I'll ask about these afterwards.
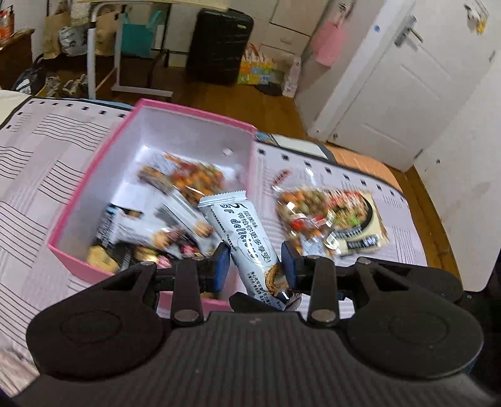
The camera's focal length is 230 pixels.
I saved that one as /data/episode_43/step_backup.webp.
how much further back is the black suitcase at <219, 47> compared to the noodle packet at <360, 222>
833 millimetres.
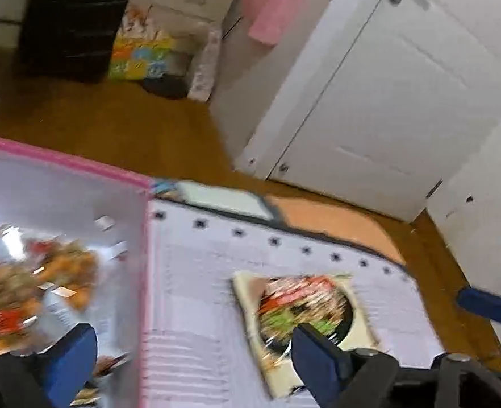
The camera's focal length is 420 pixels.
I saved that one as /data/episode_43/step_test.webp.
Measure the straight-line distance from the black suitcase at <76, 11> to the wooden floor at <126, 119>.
438 millimetres.
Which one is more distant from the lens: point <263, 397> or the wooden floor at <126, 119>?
The wooden floor at <126, 119>.
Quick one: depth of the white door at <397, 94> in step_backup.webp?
1131 millimetres.
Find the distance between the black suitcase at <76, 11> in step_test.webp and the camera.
1280 millimetres.
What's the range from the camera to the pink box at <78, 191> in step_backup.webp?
214 millimetres.
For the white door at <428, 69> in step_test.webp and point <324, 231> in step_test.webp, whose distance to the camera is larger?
The white door at <428, 69> in step_test.webp.
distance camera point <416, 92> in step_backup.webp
1097 millimetres.
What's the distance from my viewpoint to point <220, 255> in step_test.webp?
517 millimetres.
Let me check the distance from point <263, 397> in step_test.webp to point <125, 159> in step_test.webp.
1049 millimetres.
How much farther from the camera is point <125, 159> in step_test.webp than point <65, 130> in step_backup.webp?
938 millimetres.
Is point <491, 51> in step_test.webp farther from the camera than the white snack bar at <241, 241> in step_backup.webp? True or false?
True.
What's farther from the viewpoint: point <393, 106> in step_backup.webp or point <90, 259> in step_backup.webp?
Point <393, 106> in step_backup.webp.
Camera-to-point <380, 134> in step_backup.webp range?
1391 millimetres.
